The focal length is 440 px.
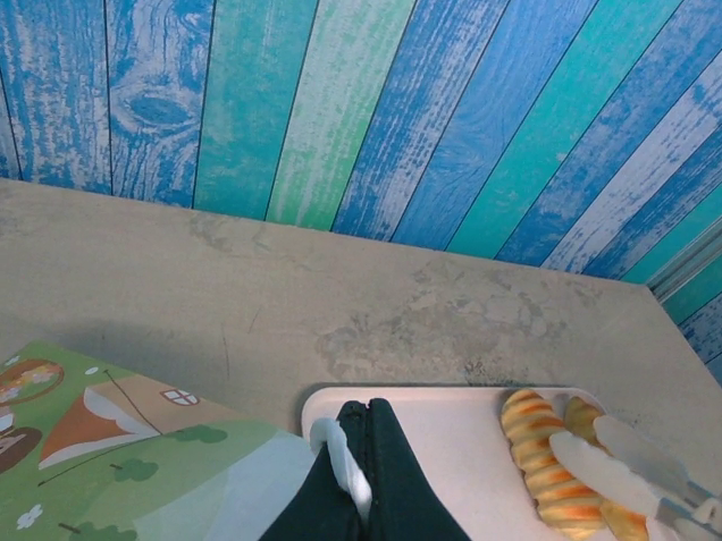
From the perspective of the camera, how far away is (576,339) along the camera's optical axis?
0.634 metres

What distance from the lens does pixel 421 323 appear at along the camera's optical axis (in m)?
0.553

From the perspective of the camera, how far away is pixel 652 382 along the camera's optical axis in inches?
24.57

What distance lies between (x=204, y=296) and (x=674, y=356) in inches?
27.66

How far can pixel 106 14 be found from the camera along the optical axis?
416 millimetres

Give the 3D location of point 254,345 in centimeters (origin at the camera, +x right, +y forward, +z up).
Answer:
(-10.9, 45.4, -7.7)

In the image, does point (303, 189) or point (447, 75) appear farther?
point (303, 189)

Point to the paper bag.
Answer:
[134, 467]

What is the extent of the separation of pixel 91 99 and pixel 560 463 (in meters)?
0.607

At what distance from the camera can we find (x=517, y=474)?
449 millimetres

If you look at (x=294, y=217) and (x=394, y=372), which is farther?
(x=294, y=217)

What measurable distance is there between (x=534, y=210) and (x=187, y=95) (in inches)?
19.80

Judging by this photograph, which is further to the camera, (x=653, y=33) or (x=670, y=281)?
(x=670, y=281)

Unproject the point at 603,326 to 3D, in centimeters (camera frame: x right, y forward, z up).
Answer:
(37.5, 67.9, -8.6)

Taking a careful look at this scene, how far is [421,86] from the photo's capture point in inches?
20.20

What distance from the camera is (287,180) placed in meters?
0.575

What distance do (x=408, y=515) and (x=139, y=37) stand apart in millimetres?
512

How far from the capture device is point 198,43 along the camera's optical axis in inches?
17.56
